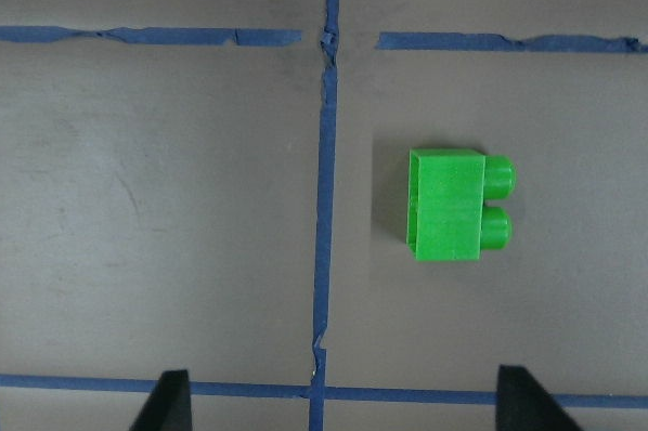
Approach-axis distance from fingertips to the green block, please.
13.5 centimeters.
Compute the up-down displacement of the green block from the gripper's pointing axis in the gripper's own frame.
2.8 centimeters up.
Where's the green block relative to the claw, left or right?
Right.
